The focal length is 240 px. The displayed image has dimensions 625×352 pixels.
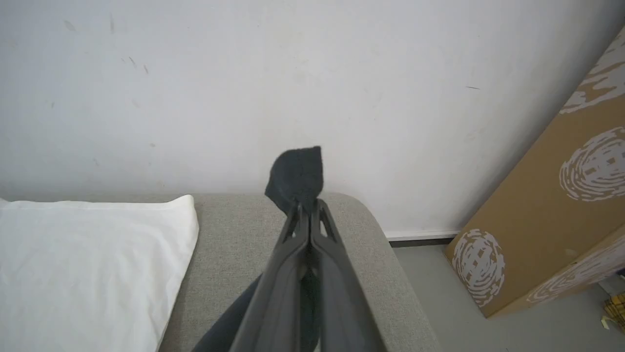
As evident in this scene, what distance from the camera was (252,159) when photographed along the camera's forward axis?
0.555 metres

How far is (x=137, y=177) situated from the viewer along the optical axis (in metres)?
0.539

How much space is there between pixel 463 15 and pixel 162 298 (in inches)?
25.42

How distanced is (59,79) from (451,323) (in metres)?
1.068

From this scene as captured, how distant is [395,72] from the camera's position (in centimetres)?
47.2

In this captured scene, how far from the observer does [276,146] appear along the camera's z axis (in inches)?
21.33

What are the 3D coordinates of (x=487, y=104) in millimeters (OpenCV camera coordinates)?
(413, -168, 552)

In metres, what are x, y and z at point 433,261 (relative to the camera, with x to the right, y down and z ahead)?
(0.434, 0.300, 0.848)

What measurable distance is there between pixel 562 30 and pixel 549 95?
0.158 meters

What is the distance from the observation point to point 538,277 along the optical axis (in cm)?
55.2

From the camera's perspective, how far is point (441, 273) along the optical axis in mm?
817

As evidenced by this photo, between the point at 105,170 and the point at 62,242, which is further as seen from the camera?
the point at 105,170

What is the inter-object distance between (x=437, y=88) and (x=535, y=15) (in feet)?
0.703

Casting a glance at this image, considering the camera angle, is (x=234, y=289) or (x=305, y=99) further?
(x=305, y=99)

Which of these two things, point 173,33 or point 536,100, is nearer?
point 173,33

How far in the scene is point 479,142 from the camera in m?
0.623

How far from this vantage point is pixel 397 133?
22.40 inches

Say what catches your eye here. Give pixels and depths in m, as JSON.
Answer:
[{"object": "pale floor", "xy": [521, 334], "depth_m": 0.685}, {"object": "tall brown cardboard box", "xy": [552, 210], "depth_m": 0.529}]
